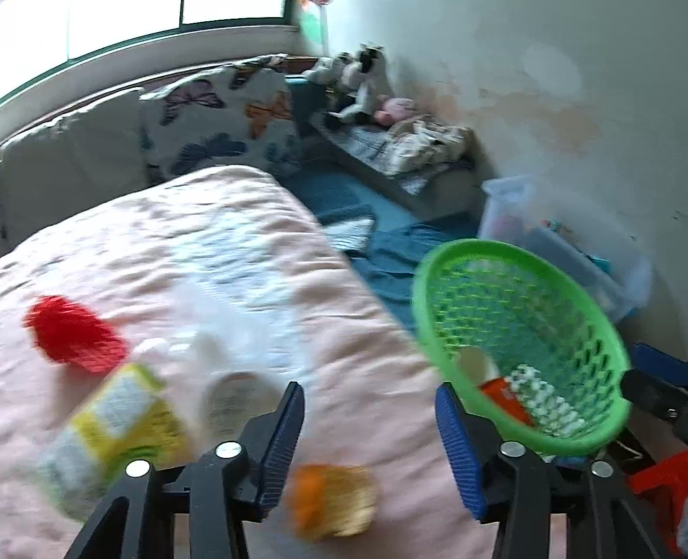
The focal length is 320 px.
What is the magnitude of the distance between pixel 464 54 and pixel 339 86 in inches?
21.00

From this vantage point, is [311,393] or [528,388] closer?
[311,393]

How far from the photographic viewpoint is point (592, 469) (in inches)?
2.11

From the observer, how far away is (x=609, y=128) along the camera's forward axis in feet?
1.804

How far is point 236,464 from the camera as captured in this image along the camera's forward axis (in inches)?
2.71

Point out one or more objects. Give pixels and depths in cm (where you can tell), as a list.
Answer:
- pink bed [171,268]: 29.5 cm
- red scrap [73,335]
- orange wrapper [332,501]: 13.9 cm
- clear lidded cup [236,403]
- yellow-green carton [114,439]: 12.0 cm

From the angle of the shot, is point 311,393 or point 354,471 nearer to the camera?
point 354,471

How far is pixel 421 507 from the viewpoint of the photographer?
15.5cm

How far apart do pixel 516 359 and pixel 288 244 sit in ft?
1.195

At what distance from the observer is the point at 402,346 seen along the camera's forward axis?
24.4 cm

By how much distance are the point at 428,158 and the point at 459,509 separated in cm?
91.0

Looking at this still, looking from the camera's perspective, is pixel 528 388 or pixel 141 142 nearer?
pixel 528 388

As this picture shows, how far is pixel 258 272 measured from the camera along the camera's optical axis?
30.2cm

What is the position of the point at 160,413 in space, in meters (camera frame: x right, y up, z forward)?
(-0.104, -0.071, 0.145)

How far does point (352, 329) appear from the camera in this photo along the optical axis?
0.831ft

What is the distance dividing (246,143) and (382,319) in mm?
985

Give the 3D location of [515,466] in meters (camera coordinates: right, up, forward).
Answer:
(0.044, -0.048, 0.064)

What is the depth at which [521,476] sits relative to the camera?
59 millimetres
